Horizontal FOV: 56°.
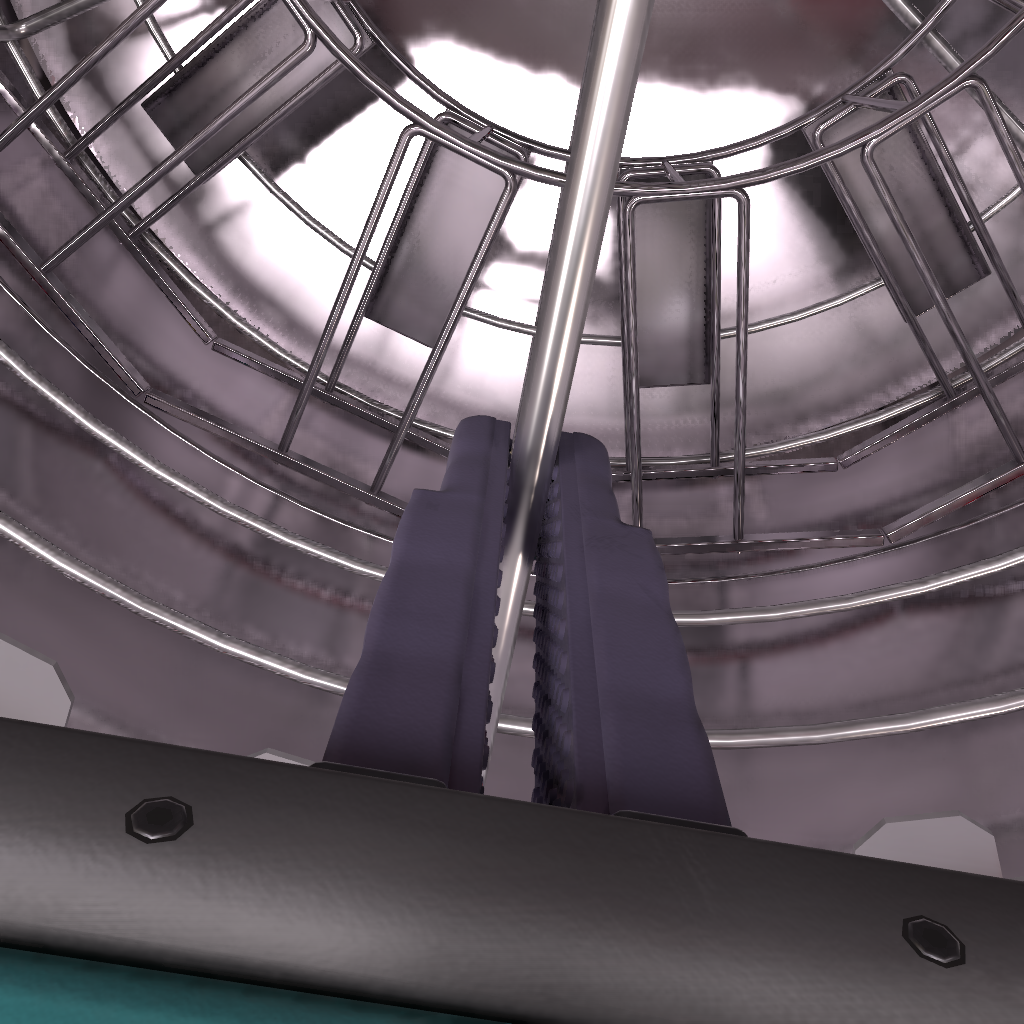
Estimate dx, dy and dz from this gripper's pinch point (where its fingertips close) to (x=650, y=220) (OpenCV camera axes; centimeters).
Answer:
(7.0, -14.5, 29.3)

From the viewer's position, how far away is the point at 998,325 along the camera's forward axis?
0.591 m

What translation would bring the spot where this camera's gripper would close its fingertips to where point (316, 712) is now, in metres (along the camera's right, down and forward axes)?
(-0.076, 0.083, 0.152)

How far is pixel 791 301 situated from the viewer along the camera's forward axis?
1.983ft

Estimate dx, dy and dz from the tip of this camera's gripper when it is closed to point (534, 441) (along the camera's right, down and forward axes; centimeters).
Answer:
(0.2, -0.6, -2.8)

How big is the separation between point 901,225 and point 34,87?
1.416ft

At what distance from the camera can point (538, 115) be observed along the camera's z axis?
1.920ft

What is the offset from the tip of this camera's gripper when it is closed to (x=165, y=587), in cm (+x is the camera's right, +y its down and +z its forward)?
(-14.1, 3.8, 17.4)

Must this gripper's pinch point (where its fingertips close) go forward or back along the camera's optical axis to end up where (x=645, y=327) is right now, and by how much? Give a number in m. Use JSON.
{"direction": "forward", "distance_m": 0.317}

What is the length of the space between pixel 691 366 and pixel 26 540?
350mm

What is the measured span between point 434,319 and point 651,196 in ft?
0.571

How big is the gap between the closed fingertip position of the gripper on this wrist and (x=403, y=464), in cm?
37.3

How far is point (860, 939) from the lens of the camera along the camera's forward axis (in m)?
0.071

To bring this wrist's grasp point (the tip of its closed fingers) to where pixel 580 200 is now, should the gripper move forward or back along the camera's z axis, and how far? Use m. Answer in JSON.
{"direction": "back", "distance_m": 0.047}

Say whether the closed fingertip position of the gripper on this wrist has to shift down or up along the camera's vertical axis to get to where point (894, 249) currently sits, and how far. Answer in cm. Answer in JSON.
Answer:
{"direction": "up", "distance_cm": 12.9}

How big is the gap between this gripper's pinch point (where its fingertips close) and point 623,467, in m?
0.362

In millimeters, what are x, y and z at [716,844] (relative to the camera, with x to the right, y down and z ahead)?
(17, 27, 78)

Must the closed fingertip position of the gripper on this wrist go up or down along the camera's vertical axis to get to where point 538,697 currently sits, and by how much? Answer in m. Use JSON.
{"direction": "down", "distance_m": 0.035}

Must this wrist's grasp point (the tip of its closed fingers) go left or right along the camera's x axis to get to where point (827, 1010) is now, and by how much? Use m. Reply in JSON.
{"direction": "right", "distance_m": 0.019}

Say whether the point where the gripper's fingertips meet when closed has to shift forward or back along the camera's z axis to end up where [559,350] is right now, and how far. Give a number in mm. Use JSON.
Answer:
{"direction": "back", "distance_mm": 36}
